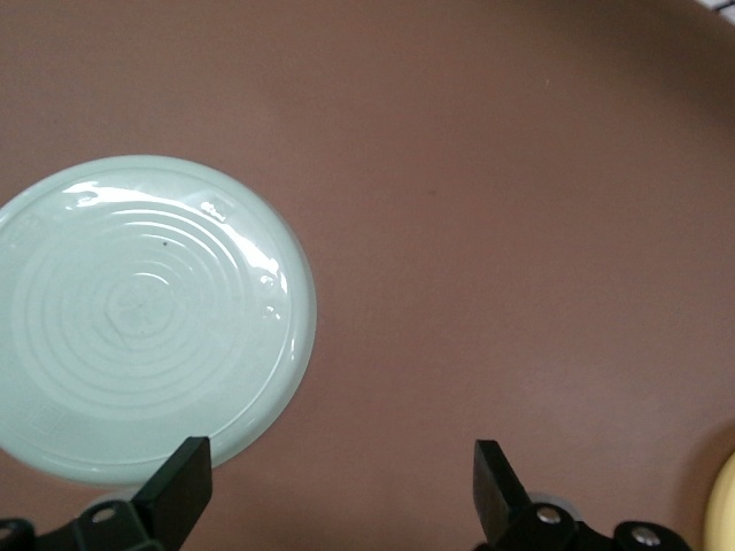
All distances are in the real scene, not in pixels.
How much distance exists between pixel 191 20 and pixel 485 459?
0.308m

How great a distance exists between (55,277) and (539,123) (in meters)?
0.322

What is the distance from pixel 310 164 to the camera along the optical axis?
0.924 ft

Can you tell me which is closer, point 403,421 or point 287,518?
point 287,518

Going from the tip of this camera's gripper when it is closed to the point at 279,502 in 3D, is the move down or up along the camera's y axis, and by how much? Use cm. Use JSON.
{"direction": "down", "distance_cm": 5.7}

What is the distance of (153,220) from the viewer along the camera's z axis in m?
0.237

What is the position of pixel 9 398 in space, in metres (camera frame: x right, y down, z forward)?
(-0.170, 0.056, 0.208)

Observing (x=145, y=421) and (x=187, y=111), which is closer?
(x=145, y=421)

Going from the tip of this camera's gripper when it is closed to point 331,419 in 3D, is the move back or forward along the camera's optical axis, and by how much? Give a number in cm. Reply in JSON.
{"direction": "forward", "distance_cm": 8.9}

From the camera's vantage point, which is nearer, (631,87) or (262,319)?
(262,319)

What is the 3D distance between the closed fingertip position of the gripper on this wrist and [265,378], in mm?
86

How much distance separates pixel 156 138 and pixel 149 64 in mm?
50

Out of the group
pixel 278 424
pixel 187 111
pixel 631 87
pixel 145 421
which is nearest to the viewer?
pixel 145 421

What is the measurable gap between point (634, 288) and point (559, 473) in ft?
0.459

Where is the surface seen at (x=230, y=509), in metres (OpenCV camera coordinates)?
(-0.074, 0.120, 0.233)

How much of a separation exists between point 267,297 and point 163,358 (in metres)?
0.060

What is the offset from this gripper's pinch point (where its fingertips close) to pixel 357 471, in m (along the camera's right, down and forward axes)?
(0.003, 0.045, 0.086)

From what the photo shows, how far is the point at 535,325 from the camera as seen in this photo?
29.3 cm

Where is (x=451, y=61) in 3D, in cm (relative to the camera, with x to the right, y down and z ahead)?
(5.9, -15.9, 32.2)

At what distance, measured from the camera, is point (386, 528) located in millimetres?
247

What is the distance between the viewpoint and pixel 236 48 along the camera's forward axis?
0.942ft

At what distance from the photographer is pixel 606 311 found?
0.306 meters

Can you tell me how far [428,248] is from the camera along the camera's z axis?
0.943ft

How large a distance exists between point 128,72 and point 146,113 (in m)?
0.029

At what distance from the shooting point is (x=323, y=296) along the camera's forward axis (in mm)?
266

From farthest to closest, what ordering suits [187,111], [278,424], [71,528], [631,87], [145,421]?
[631,87]
[187,111]
[278,424]
[145,421]
[71,528]

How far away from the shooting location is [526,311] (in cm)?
29.3
